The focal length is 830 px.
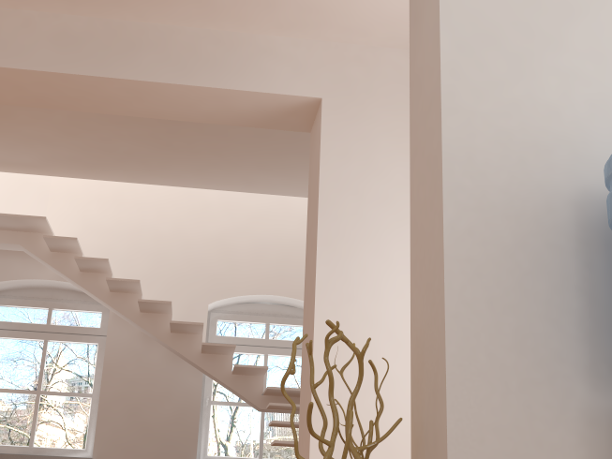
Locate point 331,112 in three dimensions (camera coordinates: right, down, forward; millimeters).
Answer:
(153, -709, 5042)

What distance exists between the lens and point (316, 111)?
206 inches

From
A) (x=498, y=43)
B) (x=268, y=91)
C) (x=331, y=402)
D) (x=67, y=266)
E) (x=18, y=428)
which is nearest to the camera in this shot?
(x=331, y=402)

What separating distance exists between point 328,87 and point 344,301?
1.34m

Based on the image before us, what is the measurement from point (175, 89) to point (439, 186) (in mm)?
3051

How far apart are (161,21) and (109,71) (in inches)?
18.0

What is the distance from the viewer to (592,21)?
2.51 metres

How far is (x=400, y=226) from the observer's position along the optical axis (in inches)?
192

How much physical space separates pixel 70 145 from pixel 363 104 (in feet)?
9.52

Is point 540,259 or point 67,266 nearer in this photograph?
point 540,259

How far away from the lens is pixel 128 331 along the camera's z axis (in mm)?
8382

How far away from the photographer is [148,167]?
7.23 metres

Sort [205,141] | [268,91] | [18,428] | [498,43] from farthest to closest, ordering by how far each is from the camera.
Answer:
[18,428] > [205,141] > [268,91] > [498,43]

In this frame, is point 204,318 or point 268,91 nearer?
point 268,91

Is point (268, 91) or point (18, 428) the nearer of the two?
point (268, 91)

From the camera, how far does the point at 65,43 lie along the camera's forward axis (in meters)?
4.95

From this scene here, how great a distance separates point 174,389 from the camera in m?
8.26

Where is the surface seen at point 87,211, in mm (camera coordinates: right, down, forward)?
(-2302, -193, 8722)

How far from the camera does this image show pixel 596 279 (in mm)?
2242

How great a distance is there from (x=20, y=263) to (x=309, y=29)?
4743 millimetres

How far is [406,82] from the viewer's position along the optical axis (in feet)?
17.0

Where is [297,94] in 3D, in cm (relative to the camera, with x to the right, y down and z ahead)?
(-5, -82, 505)

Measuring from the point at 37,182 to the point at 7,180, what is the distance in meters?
0.32
